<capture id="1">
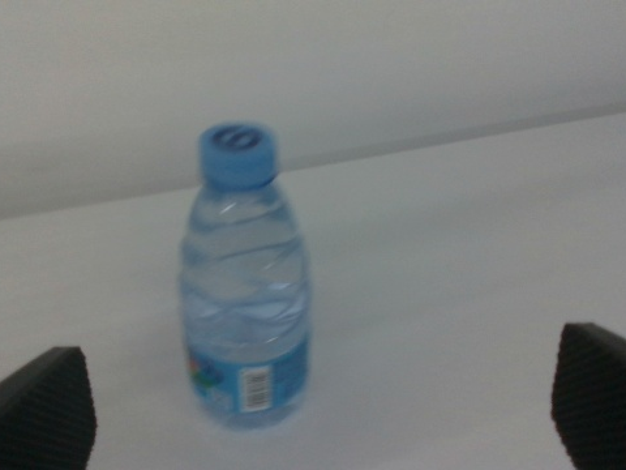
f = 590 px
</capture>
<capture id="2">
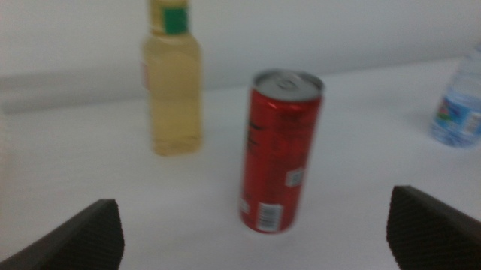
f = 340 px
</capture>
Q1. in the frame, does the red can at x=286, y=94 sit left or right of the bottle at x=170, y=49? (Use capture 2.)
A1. right

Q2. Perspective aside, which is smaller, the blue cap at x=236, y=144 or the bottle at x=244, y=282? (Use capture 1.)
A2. the blue cap

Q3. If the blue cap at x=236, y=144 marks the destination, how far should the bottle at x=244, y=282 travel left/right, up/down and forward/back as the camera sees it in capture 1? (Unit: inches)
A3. 0.0 inches left, 2.3 inches up and 0.9 inches back

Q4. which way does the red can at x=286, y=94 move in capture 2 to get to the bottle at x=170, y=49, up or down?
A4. up

